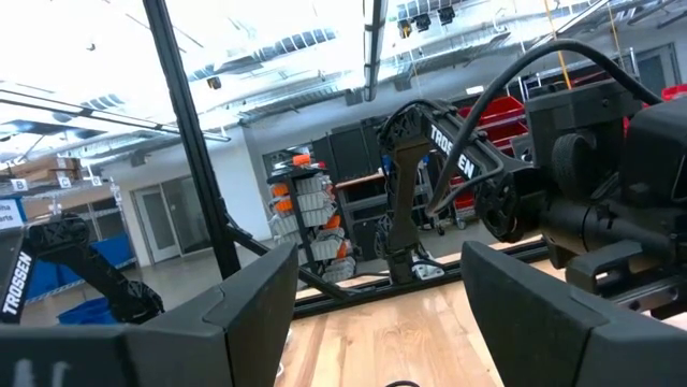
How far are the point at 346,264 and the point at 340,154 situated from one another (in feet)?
5.89

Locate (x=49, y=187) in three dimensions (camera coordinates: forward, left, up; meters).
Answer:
(3.058, 2.647, 0.074)

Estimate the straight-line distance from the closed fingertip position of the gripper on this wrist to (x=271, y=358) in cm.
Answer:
4.5

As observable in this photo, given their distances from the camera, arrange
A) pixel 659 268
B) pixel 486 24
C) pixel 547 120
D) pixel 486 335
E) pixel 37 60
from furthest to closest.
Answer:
pixel 486 24, pixel 37 60, pixel 547 120, pixel 659 268, pixel 486 335

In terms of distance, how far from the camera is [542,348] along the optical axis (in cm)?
6.8

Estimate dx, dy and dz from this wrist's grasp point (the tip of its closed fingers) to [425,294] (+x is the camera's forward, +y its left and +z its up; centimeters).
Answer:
(60.6, -15.5, -18.5)

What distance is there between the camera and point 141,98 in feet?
14.28

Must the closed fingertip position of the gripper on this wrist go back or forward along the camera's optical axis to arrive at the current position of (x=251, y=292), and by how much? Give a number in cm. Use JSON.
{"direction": "back", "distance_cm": 4.0}

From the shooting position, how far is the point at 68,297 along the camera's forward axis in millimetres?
3167

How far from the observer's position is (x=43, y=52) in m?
3.29

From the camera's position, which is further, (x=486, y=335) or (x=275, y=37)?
(x=275, y=37)

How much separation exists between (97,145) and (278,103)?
8.712 ft

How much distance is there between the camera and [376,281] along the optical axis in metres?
0.80

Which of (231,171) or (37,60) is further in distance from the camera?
(231,171)

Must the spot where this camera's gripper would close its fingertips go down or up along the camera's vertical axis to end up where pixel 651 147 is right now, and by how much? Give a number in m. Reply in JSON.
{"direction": "up", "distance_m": 0.046}

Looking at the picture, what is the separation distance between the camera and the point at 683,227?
18.6 cm

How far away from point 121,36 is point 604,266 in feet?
14.31

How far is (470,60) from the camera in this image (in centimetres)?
506.7

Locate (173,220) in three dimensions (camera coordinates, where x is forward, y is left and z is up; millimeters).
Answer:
(4955, 2482, -361)

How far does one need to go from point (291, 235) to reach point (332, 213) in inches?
16.07

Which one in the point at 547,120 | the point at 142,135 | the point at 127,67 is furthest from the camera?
the point at 142,135

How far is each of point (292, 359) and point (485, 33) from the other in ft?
17.17

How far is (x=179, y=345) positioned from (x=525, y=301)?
0.07 metres

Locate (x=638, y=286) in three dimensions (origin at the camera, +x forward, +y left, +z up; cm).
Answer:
(17.8, -15.2, -4.7)

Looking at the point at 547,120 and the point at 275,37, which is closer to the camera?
the point at 547,120

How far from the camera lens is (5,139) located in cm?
395.4

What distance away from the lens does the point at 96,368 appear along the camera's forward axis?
3.5 centimetres
